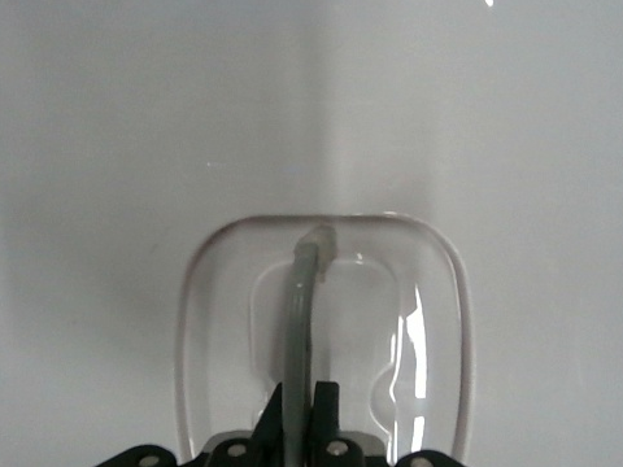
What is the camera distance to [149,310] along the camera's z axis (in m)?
0.166

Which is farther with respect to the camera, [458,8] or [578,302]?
[578,302]

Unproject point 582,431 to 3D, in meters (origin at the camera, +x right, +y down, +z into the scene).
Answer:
(0.111, 0.081, 0.199)

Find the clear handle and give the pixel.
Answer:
[303, 311]

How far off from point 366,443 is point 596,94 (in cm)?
14.7

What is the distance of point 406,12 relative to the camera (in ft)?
0.561

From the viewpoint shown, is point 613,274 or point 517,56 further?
point 613,274

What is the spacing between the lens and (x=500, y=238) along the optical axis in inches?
6.41

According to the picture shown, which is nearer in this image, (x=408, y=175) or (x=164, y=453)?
(x=164, y=453)

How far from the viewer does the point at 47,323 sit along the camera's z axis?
0.168 metres

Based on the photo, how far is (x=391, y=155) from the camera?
0.512 feet

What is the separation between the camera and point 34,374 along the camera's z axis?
17.3 cm

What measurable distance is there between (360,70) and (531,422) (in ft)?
0.444

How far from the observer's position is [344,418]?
171mm

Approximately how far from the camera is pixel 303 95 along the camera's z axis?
15.3 cm

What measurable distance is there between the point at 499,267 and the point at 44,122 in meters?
0.151

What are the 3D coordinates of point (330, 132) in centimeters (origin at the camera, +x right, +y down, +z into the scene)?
(0.6, -3.1, 15.4)

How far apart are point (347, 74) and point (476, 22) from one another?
4.2 cm
